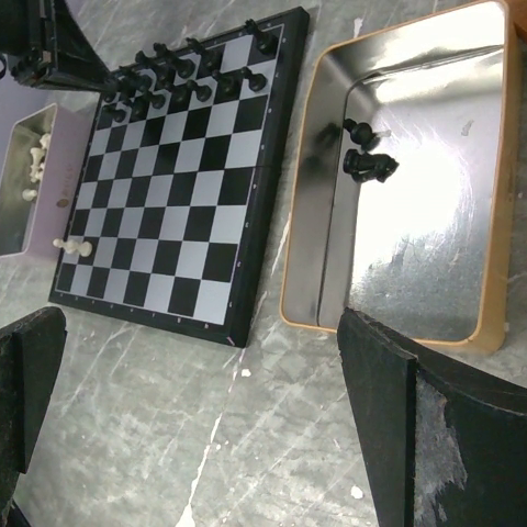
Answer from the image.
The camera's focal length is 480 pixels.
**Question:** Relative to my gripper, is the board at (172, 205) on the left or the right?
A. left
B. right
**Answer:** A.

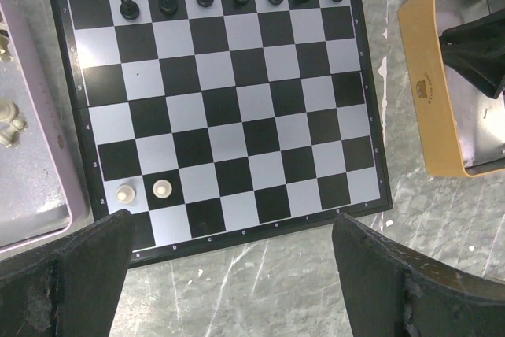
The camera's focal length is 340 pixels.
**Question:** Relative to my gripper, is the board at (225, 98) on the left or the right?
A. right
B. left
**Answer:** B.

